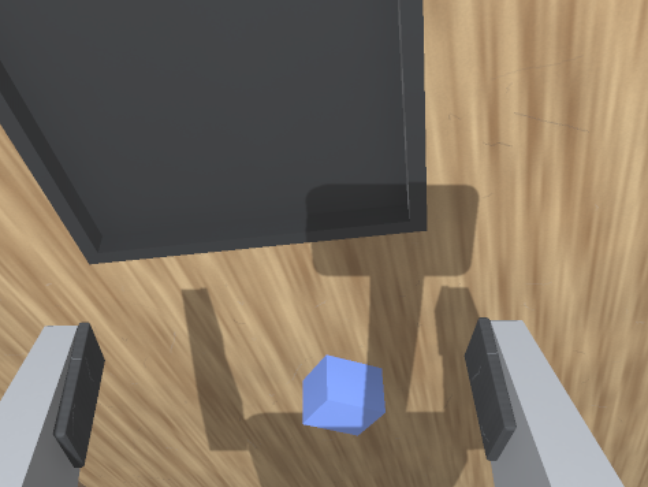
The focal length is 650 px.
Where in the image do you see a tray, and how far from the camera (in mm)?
(186, 47), 162 mm

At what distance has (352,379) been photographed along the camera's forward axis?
27.6 centimetres

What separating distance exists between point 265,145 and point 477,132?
0.061 metres

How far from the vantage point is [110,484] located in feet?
1.269

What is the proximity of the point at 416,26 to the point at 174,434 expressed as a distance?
256mm

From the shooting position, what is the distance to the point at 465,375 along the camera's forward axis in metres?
0.293

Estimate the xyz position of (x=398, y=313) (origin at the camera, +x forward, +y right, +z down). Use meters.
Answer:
(0.256, 0.029, 0.027)

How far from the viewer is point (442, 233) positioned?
0.221m

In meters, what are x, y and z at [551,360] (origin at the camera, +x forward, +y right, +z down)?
(0.284, 0.097, 0.050)

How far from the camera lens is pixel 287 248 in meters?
0.226

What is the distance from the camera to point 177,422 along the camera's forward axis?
0.325 metres

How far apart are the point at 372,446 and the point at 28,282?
0.650 feet

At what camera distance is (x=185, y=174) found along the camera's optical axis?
19.5cm

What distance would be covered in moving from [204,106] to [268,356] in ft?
0.440

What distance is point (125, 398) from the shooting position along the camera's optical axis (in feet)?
1.004

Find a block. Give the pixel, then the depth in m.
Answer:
(342, 396), 0.269 m
